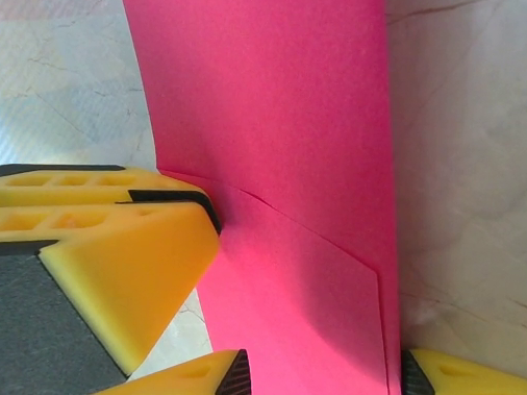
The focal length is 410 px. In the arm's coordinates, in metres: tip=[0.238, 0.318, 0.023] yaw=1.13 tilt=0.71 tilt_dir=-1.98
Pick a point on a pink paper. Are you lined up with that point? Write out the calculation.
Pink paper: pixel (262, 56)
Spot straight below the gripper: (349, 344)
Error right in the picture ≈ -0.023 m
Error up in the picture ≈ 0.064 m
Picture right, in the arm's axes = (cos(yaw), sin(yaw)) = (cos(1.13), sin(1.13)) = (0.427, 0.904)
Picture up, in the arm's axes = (-sin(yaw), cos(yaw)) = (-0.904, 0.427)
Move = error right * picture right + error up * picture up = -0.023 * (0.427, 0.904) + 0.064 * (-0.904, 0.427) = (-0.068, 0.007) m
Goal = tip + move = (0.238, 0.318) + (-0.068, 0.007) = (0.170, 0.325) m
Length of the move = sqrt((-0.068)^2 + 0.007^2) = 0.068 m
Lined up (within 0.02 m)? 0.068 >= 0.02, so no
